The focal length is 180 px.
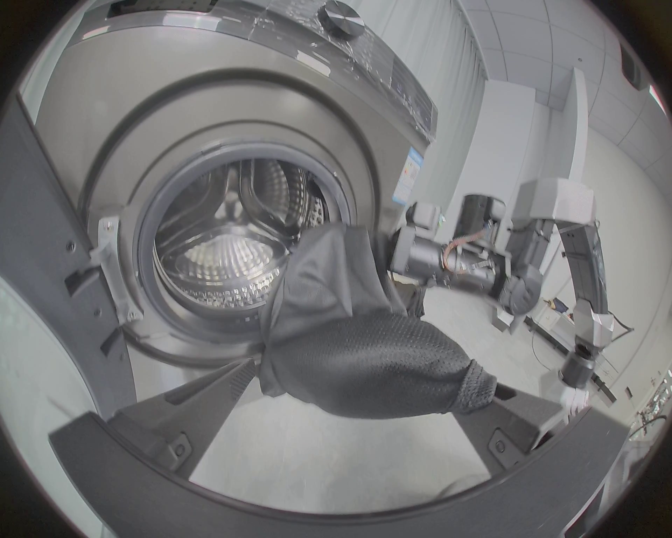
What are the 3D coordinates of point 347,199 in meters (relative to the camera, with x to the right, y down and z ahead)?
(0.018, -0.107, 0.275)

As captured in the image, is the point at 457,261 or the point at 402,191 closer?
the point at 457,261

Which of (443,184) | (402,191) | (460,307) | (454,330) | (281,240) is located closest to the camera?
(402,191)

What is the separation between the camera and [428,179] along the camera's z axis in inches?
56.28

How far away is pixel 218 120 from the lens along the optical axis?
0.409 feet

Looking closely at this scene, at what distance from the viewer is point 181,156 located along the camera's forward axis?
0.12 meters

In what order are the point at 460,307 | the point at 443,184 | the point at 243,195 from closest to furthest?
the point at 243,195, the point at 460,307, the point at 443,184

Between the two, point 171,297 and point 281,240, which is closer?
point 171,297

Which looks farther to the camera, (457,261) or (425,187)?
(425,187)

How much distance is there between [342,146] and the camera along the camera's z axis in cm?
22.0

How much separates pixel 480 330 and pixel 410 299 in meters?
1.12

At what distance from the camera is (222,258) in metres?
0.47

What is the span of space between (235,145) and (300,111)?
0.272ft

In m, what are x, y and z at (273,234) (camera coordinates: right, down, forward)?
(-0.195, -0.106, 0.547)

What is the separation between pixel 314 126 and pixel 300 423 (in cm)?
66.9

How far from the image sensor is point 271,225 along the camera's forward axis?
0.53 metres

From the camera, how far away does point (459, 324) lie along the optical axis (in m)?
1.19

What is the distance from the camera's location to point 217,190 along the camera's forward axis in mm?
372

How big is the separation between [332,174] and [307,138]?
0.06 meters

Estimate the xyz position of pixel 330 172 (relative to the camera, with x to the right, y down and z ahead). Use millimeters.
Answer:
(-7, -130, 230)

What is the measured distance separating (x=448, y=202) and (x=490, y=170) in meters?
0.70

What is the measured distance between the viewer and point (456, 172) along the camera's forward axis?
1.79 metres

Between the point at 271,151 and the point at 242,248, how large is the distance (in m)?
0.41
